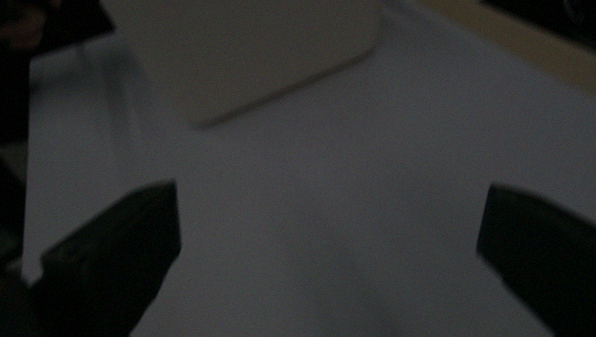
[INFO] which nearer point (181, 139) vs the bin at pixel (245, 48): the bin at pixel (245, 48)
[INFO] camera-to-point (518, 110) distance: 28.0cm
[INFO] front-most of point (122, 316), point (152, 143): point (122, 316)
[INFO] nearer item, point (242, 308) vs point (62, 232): point (242, 308)
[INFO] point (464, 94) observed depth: 30.0cm
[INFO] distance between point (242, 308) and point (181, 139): 18.2cm
